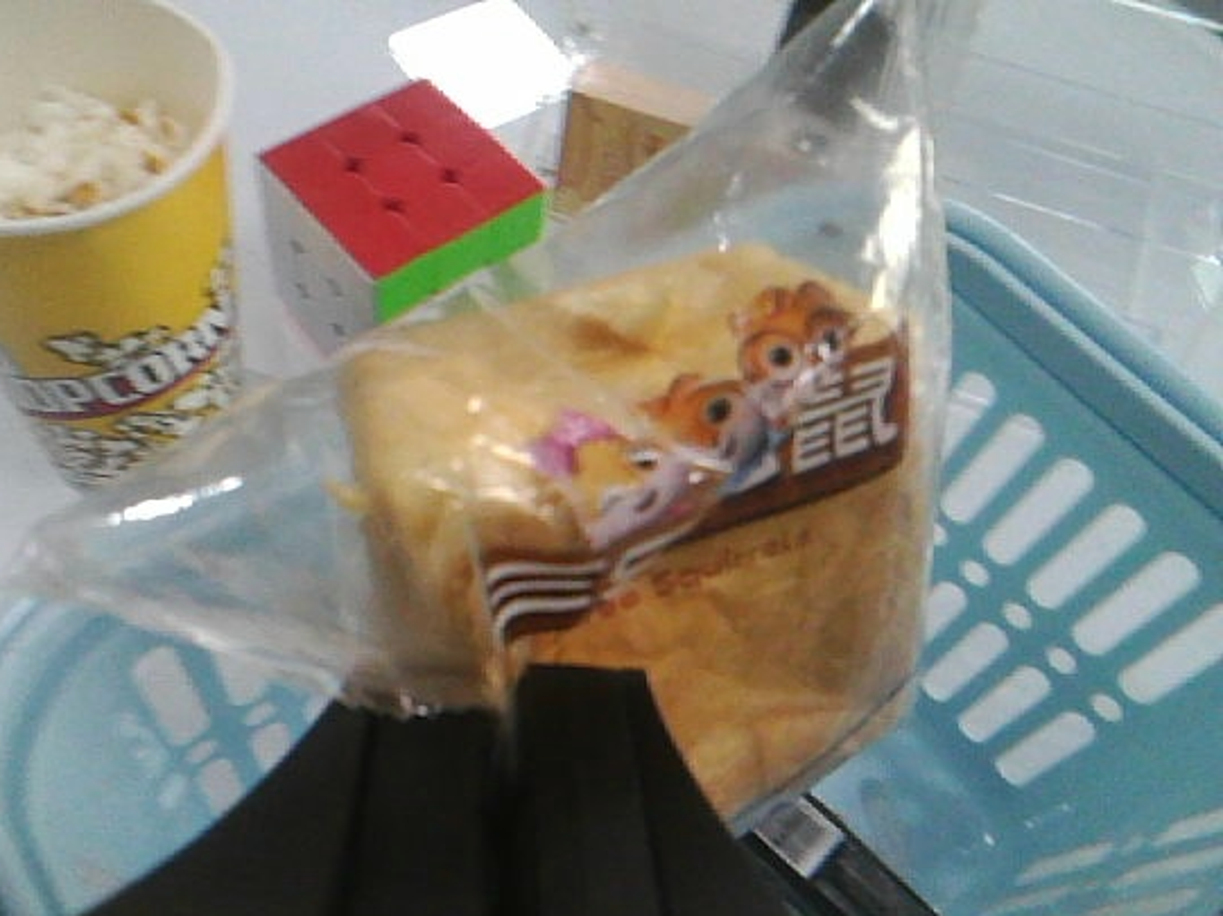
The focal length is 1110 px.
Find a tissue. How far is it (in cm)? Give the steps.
Location: (851, 878)
Edge pixels: (817, 914), (876, 854)
Apparent span = √((876 - 817)² + (914 - 854)²) = 84 px
Actual span ≈ 2.6 cm
Distance from the camera = focal length · actual span / apparent span = 1110 · 2.6 / 84 = 34.4 cm
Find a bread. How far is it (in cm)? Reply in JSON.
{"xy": [681, 521], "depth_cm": 11.8}
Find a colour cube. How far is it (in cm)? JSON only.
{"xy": [399, 204], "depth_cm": 45.7}
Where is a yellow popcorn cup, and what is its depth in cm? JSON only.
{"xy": [59, 227], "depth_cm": 32.8}
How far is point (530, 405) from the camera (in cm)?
11.3
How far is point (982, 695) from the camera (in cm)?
39.1
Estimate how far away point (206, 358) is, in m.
0.425
